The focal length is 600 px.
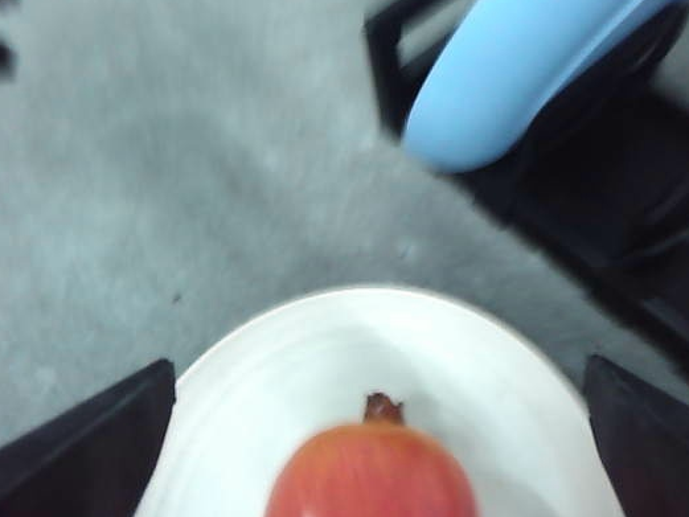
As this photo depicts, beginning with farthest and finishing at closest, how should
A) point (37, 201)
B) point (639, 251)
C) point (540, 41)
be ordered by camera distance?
1. point (37, 201)
2. point (639, 251)
3. point (540, 41)

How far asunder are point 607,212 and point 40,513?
26.1 cm

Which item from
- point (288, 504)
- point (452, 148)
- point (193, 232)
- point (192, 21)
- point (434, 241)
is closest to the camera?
point (288, 504)

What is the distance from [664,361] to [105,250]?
0.29 metres

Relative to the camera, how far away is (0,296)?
1.108 feet

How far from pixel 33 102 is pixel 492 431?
0.35 metres

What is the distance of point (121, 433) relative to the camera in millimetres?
101

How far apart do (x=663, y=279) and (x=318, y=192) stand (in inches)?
7.05

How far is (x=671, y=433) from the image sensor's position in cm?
9.1

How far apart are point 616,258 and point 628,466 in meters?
0.17

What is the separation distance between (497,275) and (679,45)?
0.18 metres

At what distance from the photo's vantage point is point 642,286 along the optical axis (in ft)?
0.83

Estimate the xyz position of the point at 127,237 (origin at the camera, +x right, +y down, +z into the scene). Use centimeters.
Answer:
(-12.0, -1.2, 34.2)

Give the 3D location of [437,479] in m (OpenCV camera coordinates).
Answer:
(0.030, 0.071, 0.195)

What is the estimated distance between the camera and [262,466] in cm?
26.8

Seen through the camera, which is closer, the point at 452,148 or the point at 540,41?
the point at 540,41

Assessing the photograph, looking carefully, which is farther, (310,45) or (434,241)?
(310,45)

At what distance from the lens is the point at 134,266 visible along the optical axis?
33.2 cm

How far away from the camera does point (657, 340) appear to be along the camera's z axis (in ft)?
0.84

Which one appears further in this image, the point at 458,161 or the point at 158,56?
the point at 158,56

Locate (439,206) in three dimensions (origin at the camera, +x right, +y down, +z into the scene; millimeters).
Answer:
(51, -28, 316)

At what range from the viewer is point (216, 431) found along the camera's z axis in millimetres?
267

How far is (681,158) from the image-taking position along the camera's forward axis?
276 mm
